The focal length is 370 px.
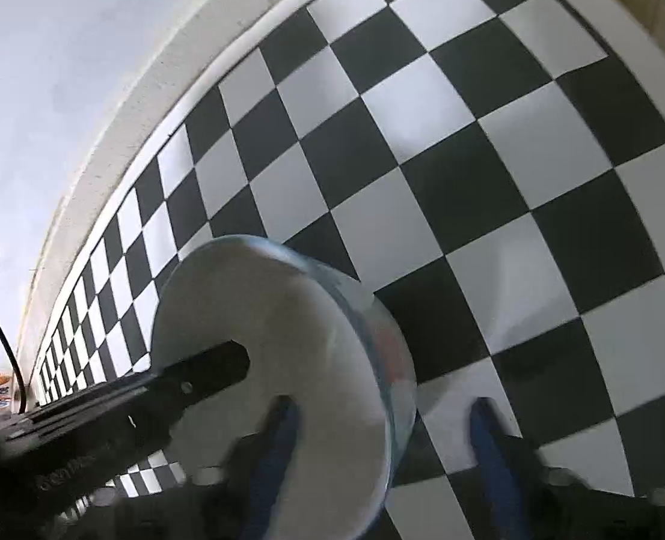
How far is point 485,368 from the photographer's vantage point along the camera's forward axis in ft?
0.472

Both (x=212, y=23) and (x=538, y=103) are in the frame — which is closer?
(x=538, y=103)

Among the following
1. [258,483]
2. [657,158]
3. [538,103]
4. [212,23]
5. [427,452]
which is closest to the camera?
[258,483]

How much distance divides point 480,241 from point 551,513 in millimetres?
110

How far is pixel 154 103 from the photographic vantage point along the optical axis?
266 millimetres

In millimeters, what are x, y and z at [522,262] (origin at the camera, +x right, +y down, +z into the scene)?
(76, -5, 136)

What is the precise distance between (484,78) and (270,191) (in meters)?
0.126

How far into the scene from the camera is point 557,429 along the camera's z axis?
0.125 m

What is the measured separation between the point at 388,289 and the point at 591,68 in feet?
0.464

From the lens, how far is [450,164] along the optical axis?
15.3cm

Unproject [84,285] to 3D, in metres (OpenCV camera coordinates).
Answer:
(-0.290, 0.008, 0.363)

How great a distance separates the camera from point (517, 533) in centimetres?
6.3

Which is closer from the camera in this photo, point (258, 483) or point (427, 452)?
point (258, 483)

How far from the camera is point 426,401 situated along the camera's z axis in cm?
15.7

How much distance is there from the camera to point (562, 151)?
12.7 cm

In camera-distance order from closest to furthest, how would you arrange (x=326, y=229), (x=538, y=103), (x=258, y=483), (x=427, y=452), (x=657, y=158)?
(x=258, y=483), (x=657, y=158), (x=538, y=103), (x=427, y=452), (x=326, y=229)

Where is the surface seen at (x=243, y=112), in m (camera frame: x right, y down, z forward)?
(-0.059, -0.101, 0.220)

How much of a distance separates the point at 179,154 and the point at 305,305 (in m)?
0.165

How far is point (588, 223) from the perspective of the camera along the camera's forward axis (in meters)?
0.121

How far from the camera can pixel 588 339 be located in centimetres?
12.1

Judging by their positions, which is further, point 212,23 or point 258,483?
point 212,23

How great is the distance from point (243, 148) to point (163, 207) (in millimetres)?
91

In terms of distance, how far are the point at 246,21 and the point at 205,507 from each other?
287mm
